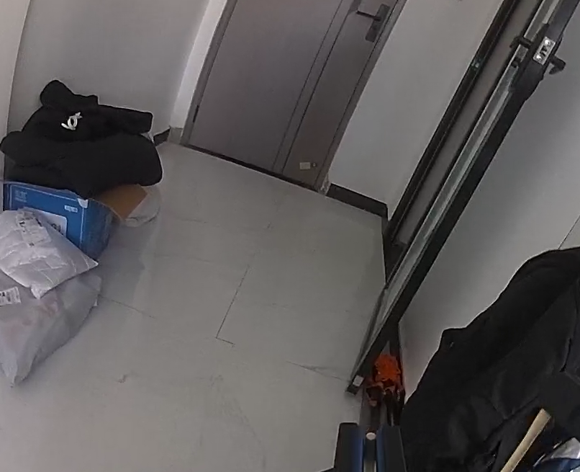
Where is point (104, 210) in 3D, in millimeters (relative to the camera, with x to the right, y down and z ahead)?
(-554, -98, 1253)

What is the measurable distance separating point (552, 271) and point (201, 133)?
228.9 centimetres

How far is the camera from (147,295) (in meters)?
1.286

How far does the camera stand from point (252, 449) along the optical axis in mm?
925

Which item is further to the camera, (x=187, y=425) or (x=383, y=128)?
(x=383, y=128)

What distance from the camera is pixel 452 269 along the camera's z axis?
1.148m

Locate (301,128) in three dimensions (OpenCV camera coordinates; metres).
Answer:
(0.048, -0.600, 2.437)

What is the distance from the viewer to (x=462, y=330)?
69.4cm

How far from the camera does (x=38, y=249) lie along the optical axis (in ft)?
3.361

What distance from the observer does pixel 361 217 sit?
242.3 centimetres

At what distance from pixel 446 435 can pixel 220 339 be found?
83.3 cm

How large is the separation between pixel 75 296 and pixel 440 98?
1981 mm

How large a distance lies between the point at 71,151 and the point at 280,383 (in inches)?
32.52

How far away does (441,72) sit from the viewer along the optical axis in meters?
2.161

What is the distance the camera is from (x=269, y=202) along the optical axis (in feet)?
7.211

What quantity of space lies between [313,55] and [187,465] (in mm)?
2051

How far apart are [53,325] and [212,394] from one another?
435 mm

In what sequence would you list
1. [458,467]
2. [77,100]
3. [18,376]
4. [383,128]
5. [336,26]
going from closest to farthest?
[458,467]
[18,376]
[77,100]
[336,26]
[383,128]

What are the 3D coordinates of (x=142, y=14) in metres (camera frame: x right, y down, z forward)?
(-0.606, -0.898, 1.544)

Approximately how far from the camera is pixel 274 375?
1.162 metres

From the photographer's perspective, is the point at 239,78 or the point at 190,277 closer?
the point at 190,277

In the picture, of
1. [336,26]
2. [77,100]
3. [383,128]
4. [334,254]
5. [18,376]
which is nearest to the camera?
[18,376]

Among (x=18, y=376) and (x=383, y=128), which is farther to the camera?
(x=383, y=128)
